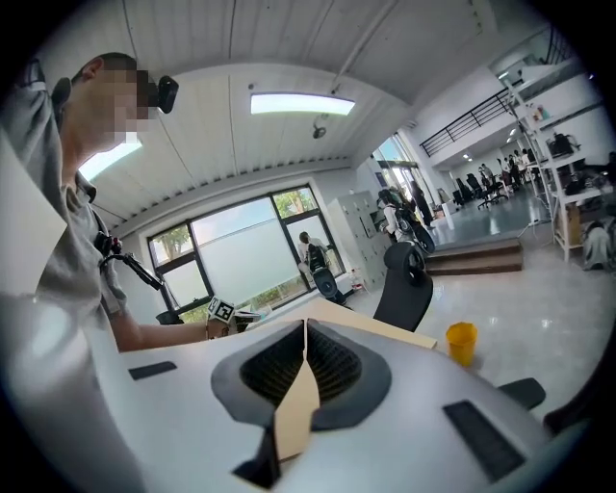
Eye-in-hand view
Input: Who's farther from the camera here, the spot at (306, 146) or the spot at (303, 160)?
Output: Probably the spot at (303, 160).
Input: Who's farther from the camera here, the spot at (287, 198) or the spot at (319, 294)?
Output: Probably the spot at (287, 198).
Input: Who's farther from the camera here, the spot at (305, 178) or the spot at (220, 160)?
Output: Probably the spot at (305, 178).
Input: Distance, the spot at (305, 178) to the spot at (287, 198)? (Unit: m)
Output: Approximately 0.60 metres.
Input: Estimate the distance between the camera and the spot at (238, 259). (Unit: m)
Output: Depth: 2.64 metres.
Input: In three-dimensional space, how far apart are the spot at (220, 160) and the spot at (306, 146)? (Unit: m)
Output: I'd say 1.52 metres.
